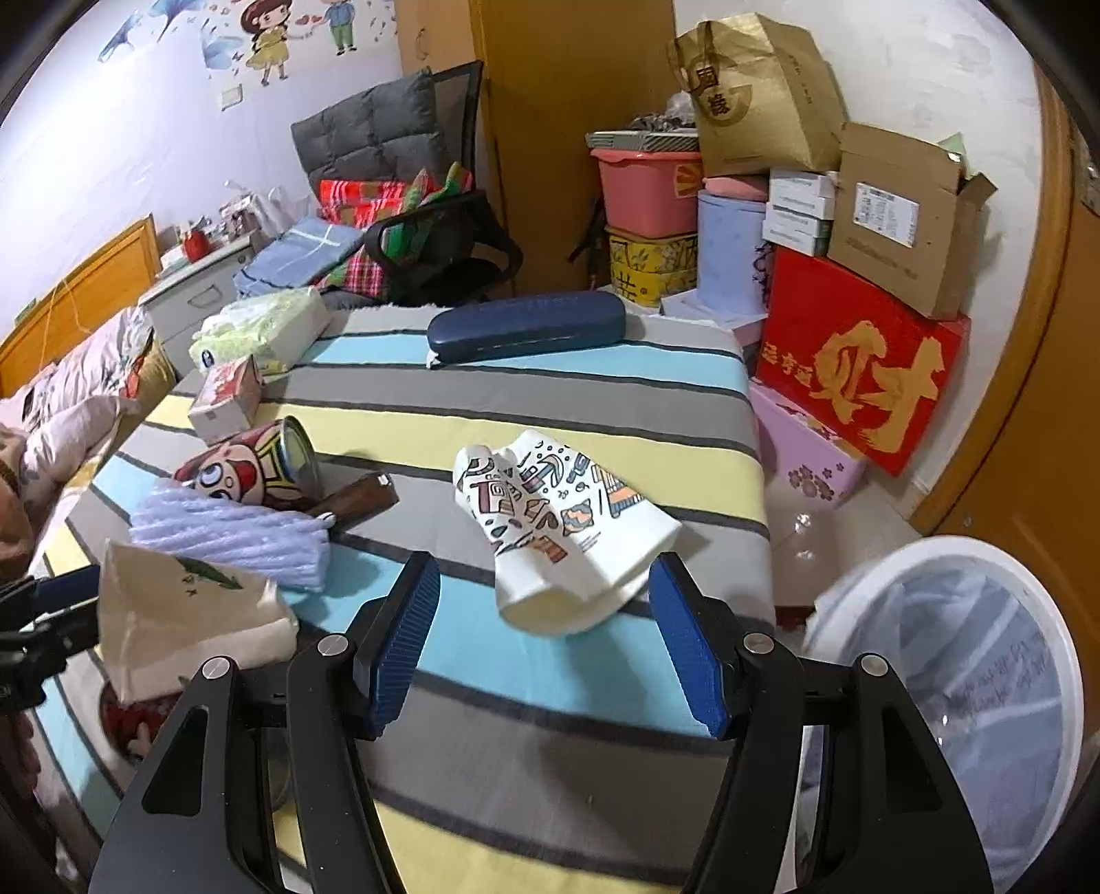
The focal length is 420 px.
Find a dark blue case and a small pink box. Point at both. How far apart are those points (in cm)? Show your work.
Dark blue case: at (563, 321), depth ~ 29.0 cm
Small pink box: at (808, 454), depth ~ 73.1 cm
Gap across the image ~ 53.2 cm
Depth gap = 73.1 - 29.0 = 44.1 cm
Total distance = sqrt(gap across the image**2 + depth gap**2) = sqrt(53.2**2 + 44.1**2) = 69.1 cm
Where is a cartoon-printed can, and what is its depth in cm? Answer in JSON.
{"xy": [269, 463], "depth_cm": 18.0}
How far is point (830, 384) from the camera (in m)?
0.652
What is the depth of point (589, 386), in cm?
26.5
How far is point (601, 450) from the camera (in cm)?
22.2
